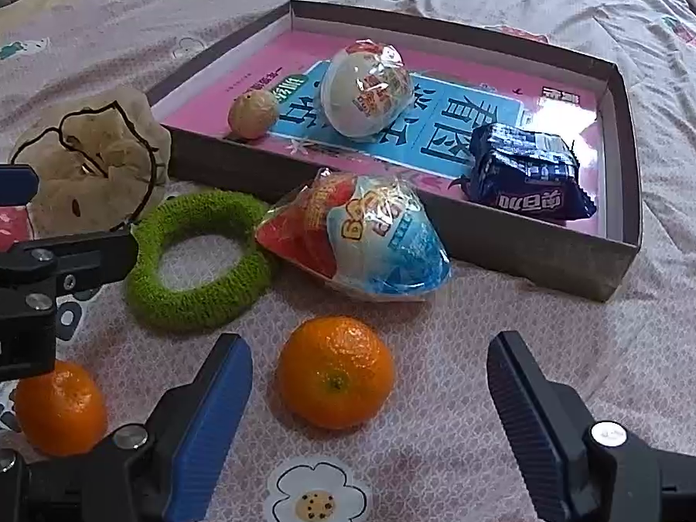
If you walked around to the far side and faced the camera, would the blue snack packet at (521, 171) be on your left or right relative to the orange at (336, 370)?
a. left
b. right
a
When passing the blue snack packet at (521, 171) over to the orange at (336, 370), does the object travel rightward in the photo?
a. no
b. yes
a
If the camera faces along -z, as in OpenGL, which would have the smaller z coordinate, the blue snack packet at (521, 171) or the orange at (336, 370)?
a. the orange
b. the blue snack packet
b
If fog creeps into the image from the top edge, which of the blue snack packet at (521, 171) or the orange at (336, 370) is swallowed first?
a. the blue snack packet
b. the orange
a
